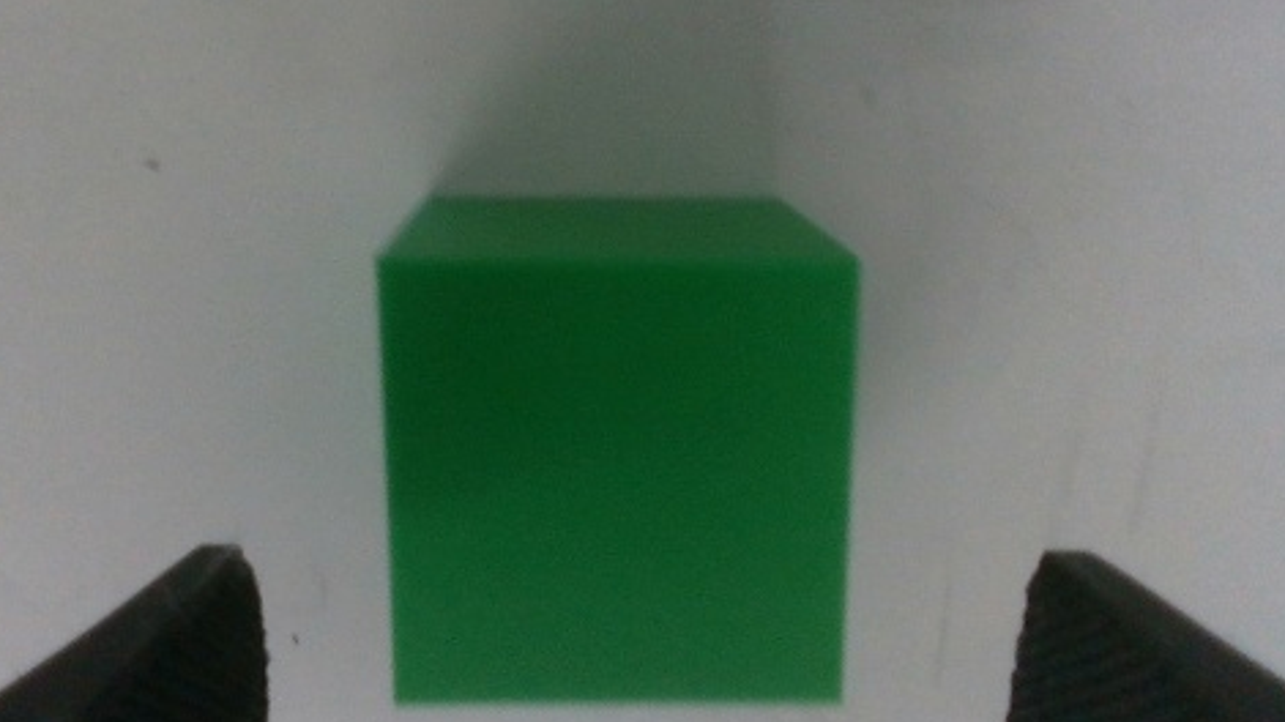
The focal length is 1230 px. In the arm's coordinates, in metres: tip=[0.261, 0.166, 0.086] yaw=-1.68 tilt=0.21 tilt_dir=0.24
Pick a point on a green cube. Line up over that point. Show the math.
Green cube: pixel (616, 482)
Where the gripper would land: (647, 550)
Gap right in the image ≈ -0.004 m
Gap up in the image ≈ 0.009 m
Image right, in the arm's axes = (cos(yaw), sin(yaw)) = (cos(-1.68), sin(-1.68)) = (-0.109, -0.994)
Image up, in the arm's axes = (-sin(yaw), cos(yaw)) = (0.994, -0.109)
Move = gap right × image right + gap up × image up = -0.004 × (-0.109, -0.994) + 0.009 × (0.994, -0.109) = (0.009, 0.003) m
Goal = tip + move = (0.261, 0.166) + (0.009, 0.003) = (0.270, 0.169) m
Length of the move = √(0.009² + 0.003²) = 0.009 m
Lined up to begin with (within 0.02 m)? 0.009 < 0.02, so yes
